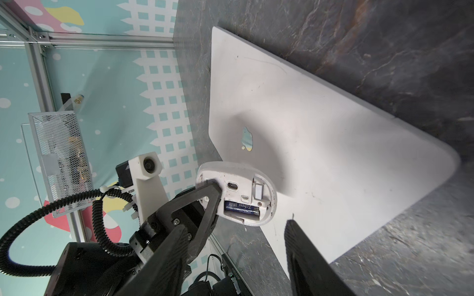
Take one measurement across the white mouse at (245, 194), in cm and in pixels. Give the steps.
Physical size ≈ 9.5 cm
Edge pixels: (196, 178), (277, 205)
Apparent size = √((277 - 196)² + (205 - 178)²) = 85 px
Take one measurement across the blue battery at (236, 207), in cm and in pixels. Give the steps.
Physical size ≈ 4.0 cm
Edge pixels: (224, 205), (259, 212)
Apparent size = √((259 - 224)² + (212 - 205)²) = 36 px
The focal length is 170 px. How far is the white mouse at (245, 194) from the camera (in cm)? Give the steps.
Distance from the camera = focal length × physical size / apparent size = 170 × 9.5 / 85 = 19.0 cm
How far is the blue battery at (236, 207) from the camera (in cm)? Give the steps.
Distance from the camera = focal length × physical size / apparent size = 170 × 4.0 / 36 = 18.9 cm
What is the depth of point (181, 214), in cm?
19.9
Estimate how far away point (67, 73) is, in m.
0.55
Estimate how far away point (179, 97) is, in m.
0.70
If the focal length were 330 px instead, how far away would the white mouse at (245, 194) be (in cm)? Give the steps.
Distance from the camera = focal length × physical size / apparent size = 330 × 9.5 / 85 = 36.9 cm
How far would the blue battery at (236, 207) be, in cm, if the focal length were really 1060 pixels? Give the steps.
Distance from the camera = focal length × physical size / apparent size = 1060 × 4.0 / 36 = 117.8 cm
